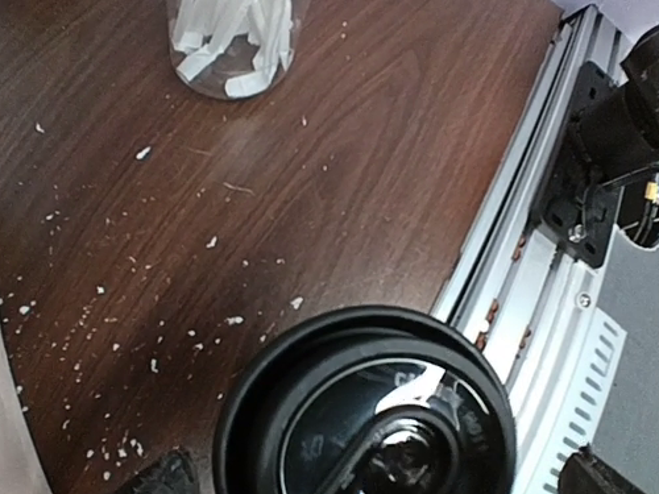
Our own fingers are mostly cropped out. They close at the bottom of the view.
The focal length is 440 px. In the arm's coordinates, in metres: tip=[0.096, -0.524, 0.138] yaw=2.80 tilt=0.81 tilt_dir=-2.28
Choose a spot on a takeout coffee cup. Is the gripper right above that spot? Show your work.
Takeout coffee cup: at (369, 440)
Going straight down, the gripper lands at: (367, 474)
Error right in the picture ~ 0.000 m
Error up in the picture ~ 0.009 m
Picture right, in the arm's axes = (cos(yaw), sin(yaw)) = (cos(2.80), sin(2.80)) = (-0.942, 0.335)
Picture up, in the arm's axes = (-sin(yaw), cos(yaw)) = (-0.335, -0.942)
Move = error right * picture right + error up * picture up = 0.000 * (-0.942, 0.335) + 0.009 * (-0.335, -0.942) = (-0.003, -0.008) m
Goal = tip + move = (0.096, -0.524) + (-0.003, -0.008) = (0.093, -0.532) m
Distance to move = sqrt((-0.003)**2 + (-0.008)**2) = 0.009 m
Lined up (within 0.02 m)? 0.009 < 0.02, so yes
